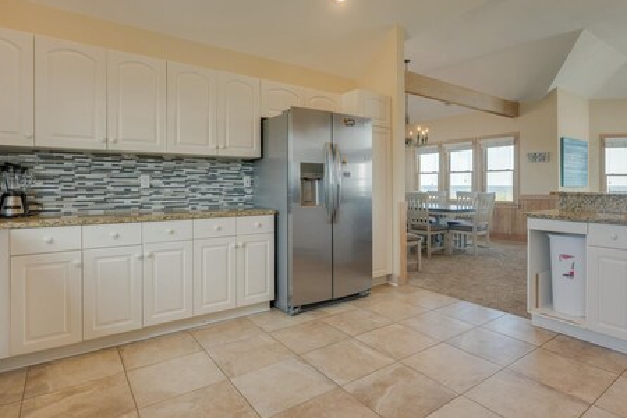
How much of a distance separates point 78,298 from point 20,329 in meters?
0.32

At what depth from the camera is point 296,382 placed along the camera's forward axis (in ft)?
7.09

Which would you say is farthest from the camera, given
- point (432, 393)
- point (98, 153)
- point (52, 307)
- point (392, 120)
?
point (392, 120)

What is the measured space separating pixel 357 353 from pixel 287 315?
93 cm

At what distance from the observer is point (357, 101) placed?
3761 millimetres

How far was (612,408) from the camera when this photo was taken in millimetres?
1731

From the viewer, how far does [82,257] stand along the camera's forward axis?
2.53 m

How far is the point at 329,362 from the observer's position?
2.36 meters

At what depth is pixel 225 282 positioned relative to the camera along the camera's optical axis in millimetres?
3068

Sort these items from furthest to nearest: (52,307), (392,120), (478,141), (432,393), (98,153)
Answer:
1. (478,141)
2. (392,120)
3. (98,153)
4. (52,307)
5. (432,393)

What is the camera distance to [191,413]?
194 cm

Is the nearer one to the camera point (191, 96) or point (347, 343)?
point (347, 343)

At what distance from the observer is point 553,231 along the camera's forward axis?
8.59 ft

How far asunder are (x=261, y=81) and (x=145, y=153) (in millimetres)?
1216

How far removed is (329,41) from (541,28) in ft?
9.60

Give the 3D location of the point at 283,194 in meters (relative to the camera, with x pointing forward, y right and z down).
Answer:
(3.20, -0.24, -0.14)

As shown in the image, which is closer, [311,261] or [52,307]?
[52,307]

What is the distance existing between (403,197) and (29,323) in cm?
331

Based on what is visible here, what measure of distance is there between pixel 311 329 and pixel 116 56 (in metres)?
2.59

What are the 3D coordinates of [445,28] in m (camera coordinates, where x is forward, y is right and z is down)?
(4.23, 1.67, -2.26)

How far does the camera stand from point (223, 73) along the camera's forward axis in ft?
10.6

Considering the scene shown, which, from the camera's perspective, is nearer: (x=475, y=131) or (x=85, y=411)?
(x=85, y=411)

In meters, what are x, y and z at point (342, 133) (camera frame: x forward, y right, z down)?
(3.36, 0.29, -0.73)
